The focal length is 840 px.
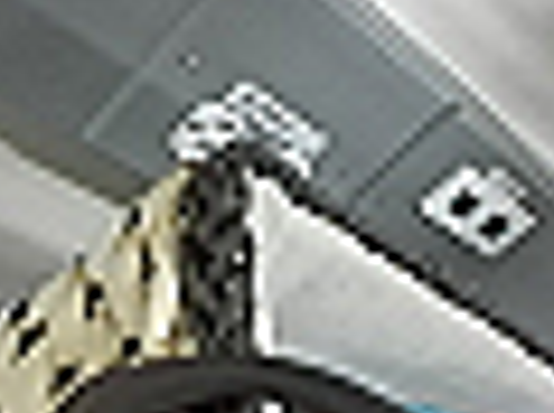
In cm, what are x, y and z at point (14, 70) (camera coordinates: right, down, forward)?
(-10.8, -5.5, 36.2)

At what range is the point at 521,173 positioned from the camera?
44.7 cm

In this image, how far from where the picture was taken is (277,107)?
397 mm

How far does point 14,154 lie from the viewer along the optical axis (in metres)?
0.43

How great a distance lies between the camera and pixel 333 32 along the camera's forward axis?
1.242 ft

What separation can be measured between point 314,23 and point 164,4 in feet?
0.21

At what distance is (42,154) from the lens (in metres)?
0.44

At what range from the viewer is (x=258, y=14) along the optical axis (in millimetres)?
366

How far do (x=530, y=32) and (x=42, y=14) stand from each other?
24.9 centimetres

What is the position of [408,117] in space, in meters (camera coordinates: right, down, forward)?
(0.065, -0.043, 0.414)

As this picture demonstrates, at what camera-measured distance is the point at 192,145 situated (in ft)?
1.31

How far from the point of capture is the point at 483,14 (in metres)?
0.44

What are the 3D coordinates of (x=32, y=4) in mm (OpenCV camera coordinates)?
(-95, -79, 347)

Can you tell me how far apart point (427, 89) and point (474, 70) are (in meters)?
0.07

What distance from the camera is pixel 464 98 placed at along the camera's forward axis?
418 mm

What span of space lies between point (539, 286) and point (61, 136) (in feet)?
0.96
